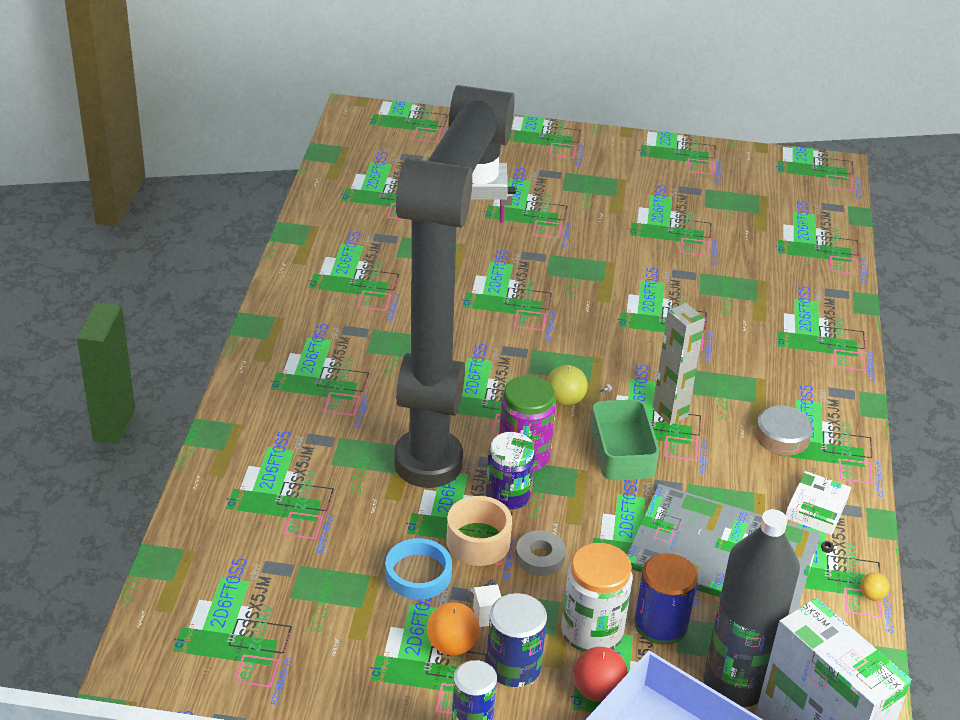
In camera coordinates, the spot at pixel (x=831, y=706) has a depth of 1.9 m.
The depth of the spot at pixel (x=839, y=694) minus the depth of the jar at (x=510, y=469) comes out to -0.4 m.
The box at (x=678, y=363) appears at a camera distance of 2.4 m.
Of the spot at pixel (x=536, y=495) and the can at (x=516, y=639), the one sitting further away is the spot at pixel (x=536, y=495).
